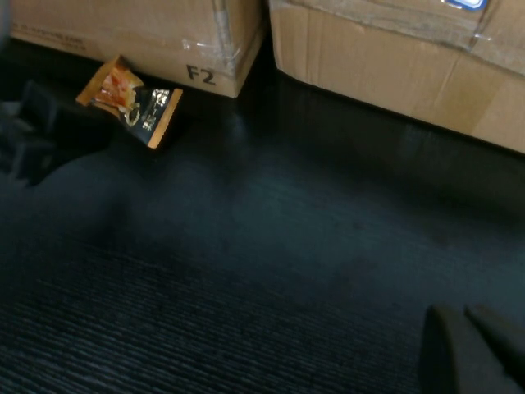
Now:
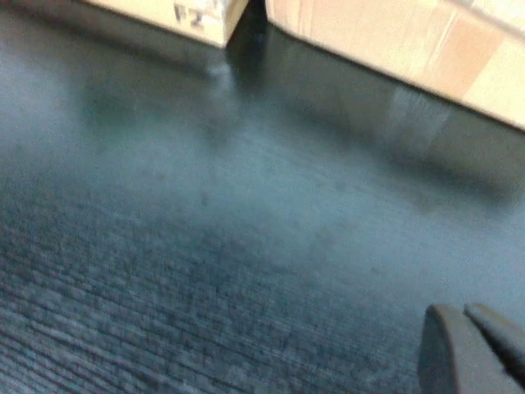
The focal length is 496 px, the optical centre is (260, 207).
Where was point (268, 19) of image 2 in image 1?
[278, 71]
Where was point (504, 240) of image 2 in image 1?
[524, 270]
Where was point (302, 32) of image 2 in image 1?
[310, 81]
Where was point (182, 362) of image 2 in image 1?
out of view
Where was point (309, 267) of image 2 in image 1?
[331, 305]
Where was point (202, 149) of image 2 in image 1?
[221, 196]
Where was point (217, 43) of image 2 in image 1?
[229, 97]
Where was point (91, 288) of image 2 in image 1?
[121, 335]
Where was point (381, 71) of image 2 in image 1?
[389, 112]
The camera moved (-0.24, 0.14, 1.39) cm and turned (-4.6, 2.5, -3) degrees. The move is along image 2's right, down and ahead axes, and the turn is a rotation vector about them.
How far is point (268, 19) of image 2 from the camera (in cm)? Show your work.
Match in image 1: (278, 71)
Lens distortion: small
With the camera's turn undone = (278, 71) rotated by (4.6, -2.5, 3) degrees = (265, 28)
Parallax in y = 28 - 19 = 9 px, too small to triangulate
Depth by eye ~ 43.8 cm
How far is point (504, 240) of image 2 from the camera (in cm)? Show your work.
Match in image 1: (524, 270)
Lens distortion: small
With the camera's turn undone = (524, 270) rotated by (4.6, -2.5, 3) degrees = (492, 242)
Parallax in x = 492 - 504 = -12 px
Pixels from centre = 492 - 260 = 232 px
Depth = (focal length * move right - pixels from centre * move ahead) / parallax = (496 * (-0.24) - 232 * 1.39) / (-12) = (-119.04 - 322.48) / (-12) = -441.52 / (-12) = 36.8 cm
